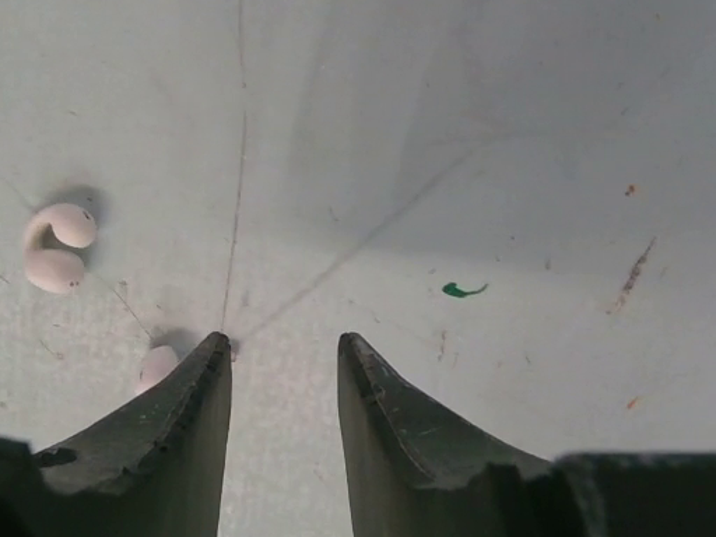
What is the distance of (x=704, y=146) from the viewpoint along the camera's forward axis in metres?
0.166

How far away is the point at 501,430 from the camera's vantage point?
0.195 meters

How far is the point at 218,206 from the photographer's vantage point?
0.174 m

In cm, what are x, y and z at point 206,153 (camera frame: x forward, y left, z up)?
(16.9, 4.4, 3.3)

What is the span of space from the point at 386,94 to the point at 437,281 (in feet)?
0.181

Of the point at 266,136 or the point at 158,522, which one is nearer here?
the point at 158,522

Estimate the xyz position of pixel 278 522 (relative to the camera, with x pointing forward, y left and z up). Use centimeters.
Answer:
(21.0, 2.8, -9.0)

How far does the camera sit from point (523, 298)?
181 mm

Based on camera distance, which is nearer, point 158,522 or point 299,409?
point 158,522

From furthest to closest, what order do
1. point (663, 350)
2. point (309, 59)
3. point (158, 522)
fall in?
point (663, 350) → point (309, 59) → point (158, 522)

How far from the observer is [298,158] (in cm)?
16.9

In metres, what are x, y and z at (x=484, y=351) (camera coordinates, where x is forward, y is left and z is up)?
(0.187, -0.037, -0.025)

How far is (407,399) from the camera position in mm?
101

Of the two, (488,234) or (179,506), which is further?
(488,234)

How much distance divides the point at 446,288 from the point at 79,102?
11.9cm

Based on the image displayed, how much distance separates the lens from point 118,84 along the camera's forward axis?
163mm

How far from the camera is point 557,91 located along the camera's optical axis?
16.2 centimetres

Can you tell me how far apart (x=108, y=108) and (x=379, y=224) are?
0.085 m

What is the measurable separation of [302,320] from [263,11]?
0.291 ft

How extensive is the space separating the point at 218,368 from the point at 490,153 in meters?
0.092

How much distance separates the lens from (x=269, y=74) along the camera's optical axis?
0.162 metres

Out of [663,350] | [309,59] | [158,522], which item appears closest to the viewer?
[158,522]
